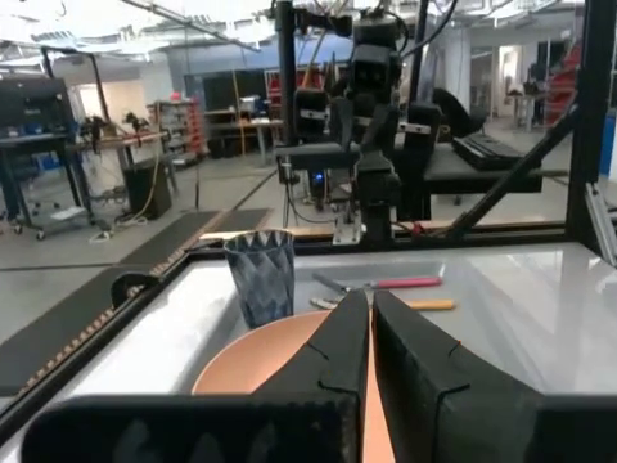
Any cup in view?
Yes.
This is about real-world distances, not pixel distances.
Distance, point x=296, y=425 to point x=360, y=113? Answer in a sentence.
The vector from point x=296, y=425 to point x=360, y=113 has a length of 527mm.
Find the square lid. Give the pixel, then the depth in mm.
This image doesn't seem to have a square lid in it.
